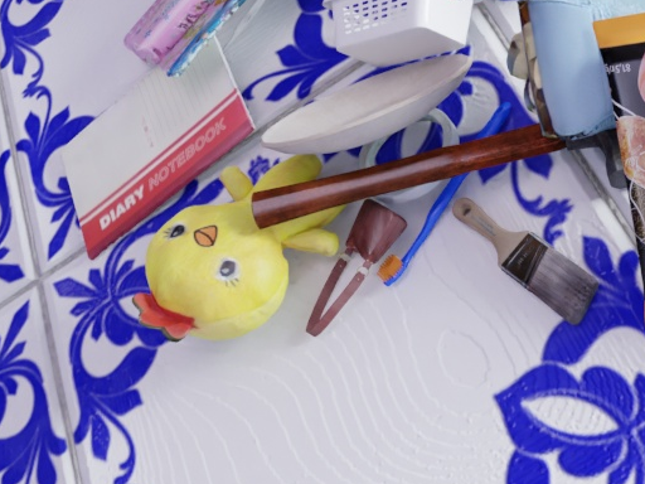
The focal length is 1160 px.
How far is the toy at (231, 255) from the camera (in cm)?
96.7
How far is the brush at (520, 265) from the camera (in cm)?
88.4
